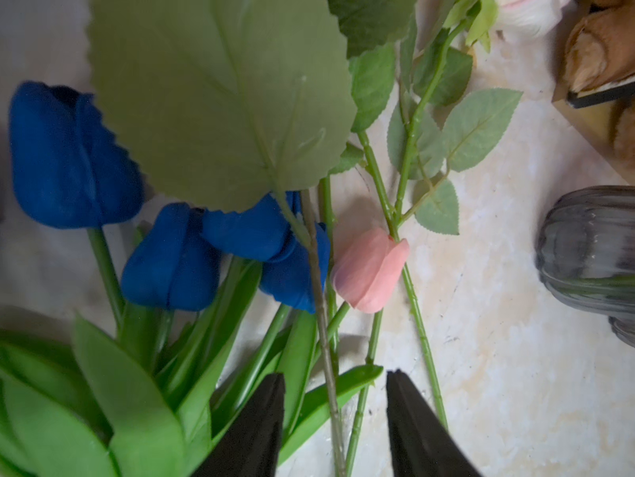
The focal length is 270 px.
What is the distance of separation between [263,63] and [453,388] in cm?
23.9

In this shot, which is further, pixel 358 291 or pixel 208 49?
pixel 358 291

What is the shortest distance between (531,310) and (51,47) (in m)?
0.353

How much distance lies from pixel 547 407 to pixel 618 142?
9.89 inches

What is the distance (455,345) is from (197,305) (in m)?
0.190

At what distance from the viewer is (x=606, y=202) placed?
196mm

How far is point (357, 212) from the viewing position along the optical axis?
0.536 ft

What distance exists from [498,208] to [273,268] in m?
0.192

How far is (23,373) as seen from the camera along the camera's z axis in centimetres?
10.4

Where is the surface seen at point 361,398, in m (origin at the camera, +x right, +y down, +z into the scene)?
(0.029, 0.096, 0.170)

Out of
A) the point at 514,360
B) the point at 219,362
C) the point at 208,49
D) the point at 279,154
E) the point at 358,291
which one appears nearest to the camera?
the point at 208,49

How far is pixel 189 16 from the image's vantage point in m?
0.062

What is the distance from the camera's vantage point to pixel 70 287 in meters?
0.120

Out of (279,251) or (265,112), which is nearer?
(265,112)

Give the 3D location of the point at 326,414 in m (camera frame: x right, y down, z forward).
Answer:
(0.005, 0.086, 0.141)

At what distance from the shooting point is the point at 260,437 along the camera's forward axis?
2.75 inches

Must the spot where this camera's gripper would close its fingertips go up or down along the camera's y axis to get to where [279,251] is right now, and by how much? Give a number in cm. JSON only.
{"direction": "up", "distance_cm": 4.5}

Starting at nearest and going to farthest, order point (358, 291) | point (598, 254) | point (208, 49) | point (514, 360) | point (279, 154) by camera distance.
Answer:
1. point (208, 49)
2. point (279, 154)
3. point (358, 291)
4. point (598, 254)
5. point (514, 360)

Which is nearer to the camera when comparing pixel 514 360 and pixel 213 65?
pixel 213 65

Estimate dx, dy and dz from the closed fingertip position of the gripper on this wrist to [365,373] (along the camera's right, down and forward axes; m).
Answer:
(0.022, 0.024, 0.059)

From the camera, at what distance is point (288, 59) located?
0.080 meters

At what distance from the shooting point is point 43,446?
0.096 meters

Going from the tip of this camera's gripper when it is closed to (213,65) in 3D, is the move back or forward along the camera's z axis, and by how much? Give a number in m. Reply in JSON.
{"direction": "back", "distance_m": 0.025}

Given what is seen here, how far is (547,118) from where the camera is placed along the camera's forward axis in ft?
0.726

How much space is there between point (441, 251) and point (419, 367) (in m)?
0.081

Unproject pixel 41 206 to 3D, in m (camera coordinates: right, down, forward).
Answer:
(-0.088, -0.010, 0.092)

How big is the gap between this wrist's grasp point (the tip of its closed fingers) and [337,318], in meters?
0.052
